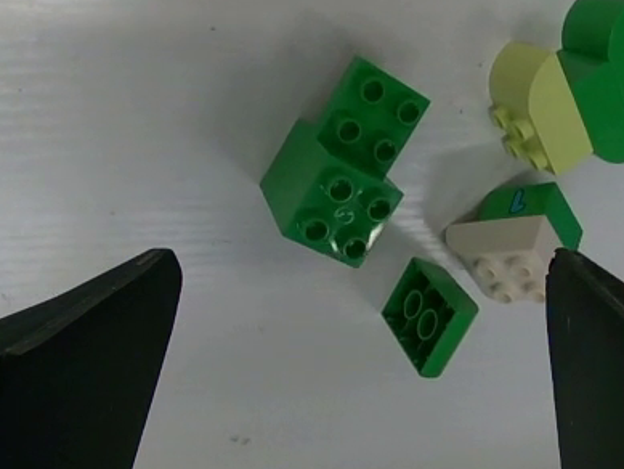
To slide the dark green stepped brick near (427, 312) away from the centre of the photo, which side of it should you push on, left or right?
Left.
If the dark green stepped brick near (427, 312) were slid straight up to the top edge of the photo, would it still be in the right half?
Yes.
